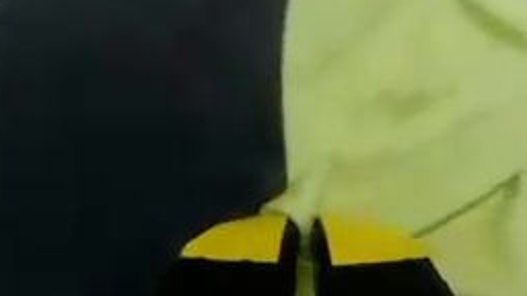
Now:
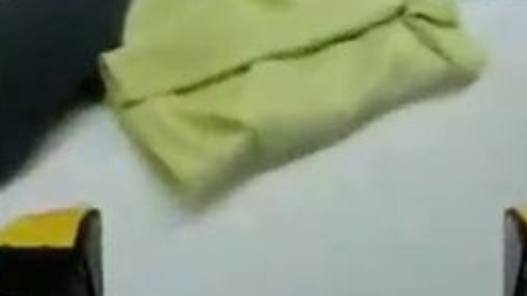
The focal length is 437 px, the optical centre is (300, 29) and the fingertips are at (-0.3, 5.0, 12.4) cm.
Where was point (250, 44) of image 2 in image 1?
[508, 134]
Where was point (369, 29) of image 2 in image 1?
out of view
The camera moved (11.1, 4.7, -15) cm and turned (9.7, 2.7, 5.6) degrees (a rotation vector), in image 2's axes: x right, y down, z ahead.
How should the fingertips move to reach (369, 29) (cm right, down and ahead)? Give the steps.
Match in image 1: out of view, so can't triangulate
Depth ≈ 34.4 cm
Right of the camera = (x - centre x) · depth / focal length = (369 - 300) · 34.4 / 437 = 5.4 cm
Down from the camera = (y - centre y) · depth / focal length = (29 - 29) · 34.4 / 437 = 0.0 cm
From the fingertips = (right, down, depth) - fingertips = (5.4, 0.0, 34.4) - (-0.3, 5.0, 12.4) = (5.7, -5.0, 22.0) cm
Between the fingers? no
